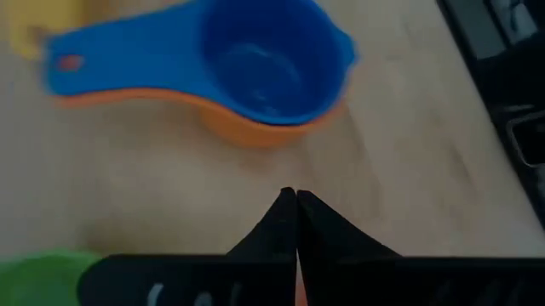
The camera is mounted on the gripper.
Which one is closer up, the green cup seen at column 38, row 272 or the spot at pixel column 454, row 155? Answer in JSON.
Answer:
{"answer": "green cup seen at column 38, row 272"}
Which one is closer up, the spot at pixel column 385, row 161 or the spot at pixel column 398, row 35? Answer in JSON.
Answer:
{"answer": "spot at pixel column 385, row 161"}
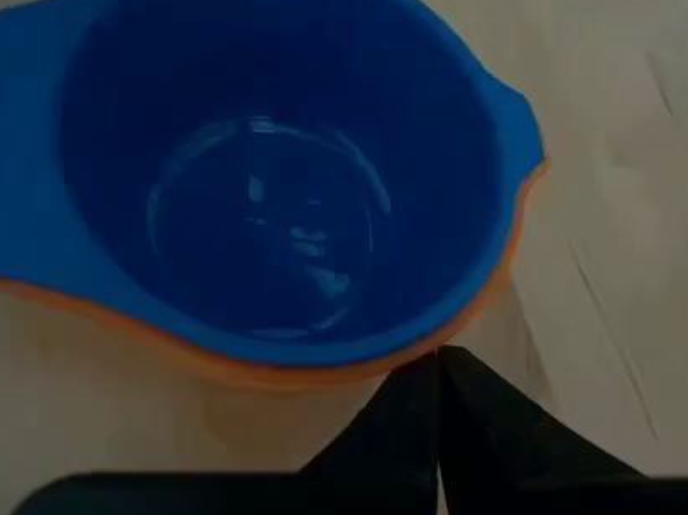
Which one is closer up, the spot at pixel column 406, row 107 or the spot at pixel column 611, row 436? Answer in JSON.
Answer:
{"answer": "spot at pixel column 406, row 107"}
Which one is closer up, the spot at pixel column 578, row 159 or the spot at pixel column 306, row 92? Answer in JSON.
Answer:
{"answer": "spot at pixel column 306, row 92"}
